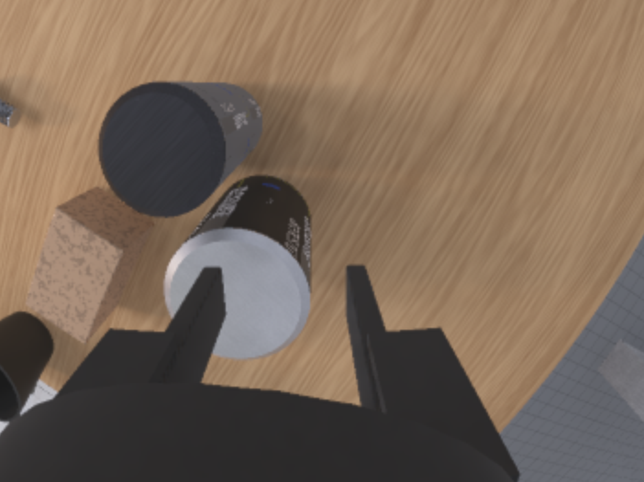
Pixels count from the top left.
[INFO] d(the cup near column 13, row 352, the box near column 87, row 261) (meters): 0.12
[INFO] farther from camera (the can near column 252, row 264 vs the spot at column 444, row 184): spot at column 444, row 184
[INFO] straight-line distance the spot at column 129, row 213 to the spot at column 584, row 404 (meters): 1.48
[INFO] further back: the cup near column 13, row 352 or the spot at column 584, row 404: spot at column 584, row 404
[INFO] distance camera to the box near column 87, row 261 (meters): 0.25
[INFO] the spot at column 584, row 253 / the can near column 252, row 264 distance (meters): 0.28
